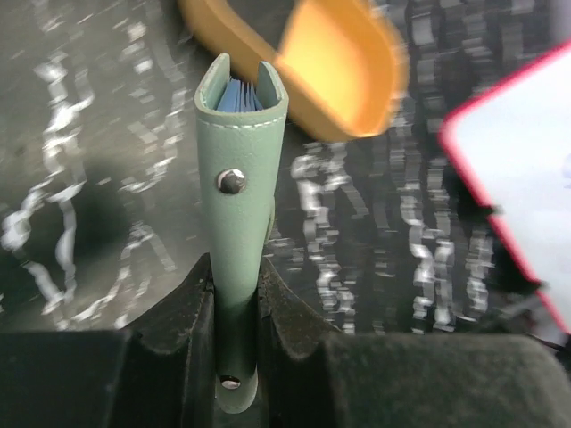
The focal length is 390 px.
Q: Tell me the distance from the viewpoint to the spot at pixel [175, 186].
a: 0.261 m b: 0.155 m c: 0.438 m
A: a
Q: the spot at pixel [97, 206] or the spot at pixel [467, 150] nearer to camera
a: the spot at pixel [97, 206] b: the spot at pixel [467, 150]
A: a
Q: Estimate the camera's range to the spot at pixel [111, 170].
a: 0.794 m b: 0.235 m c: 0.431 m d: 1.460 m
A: b
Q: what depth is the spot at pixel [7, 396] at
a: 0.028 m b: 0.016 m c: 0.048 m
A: a
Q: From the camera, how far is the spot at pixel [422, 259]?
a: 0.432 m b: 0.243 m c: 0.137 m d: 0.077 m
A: a
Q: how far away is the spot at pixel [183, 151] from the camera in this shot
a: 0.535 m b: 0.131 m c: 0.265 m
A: c
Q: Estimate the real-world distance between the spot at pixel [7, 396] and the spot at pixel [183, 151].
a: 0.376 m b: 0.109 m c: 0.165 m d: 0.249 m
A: d
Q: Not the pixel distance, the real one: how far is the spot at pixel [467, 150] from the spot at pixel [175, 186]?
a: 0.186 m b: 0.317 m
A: b
